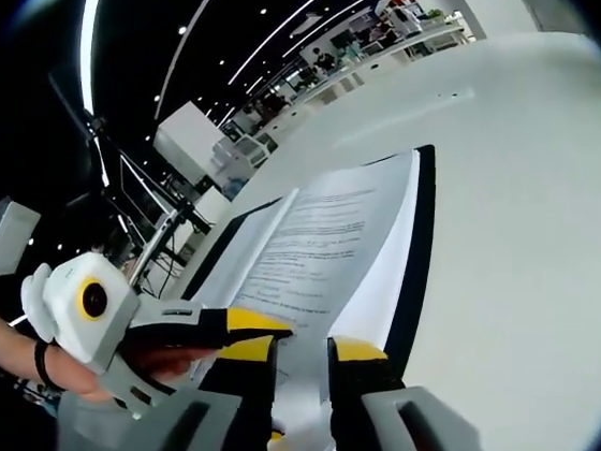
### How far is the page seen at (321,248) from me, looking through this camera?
Approximately 20.3 cm.

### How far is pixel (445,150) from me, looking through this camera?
Approximately 18.7 cm.

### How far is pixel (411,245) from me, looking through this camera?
Approximately 14.4 cm.

